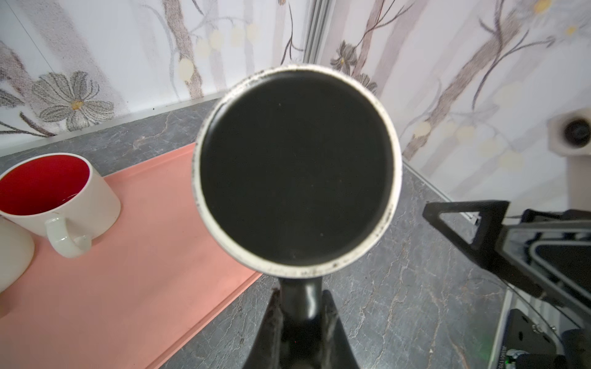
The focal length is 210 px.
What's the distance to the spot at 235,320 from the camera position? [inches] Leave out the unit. 10.7
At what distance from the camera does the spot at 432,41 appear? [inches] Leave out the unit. 18.1
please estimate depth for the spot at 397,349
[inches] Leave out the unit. 11.6
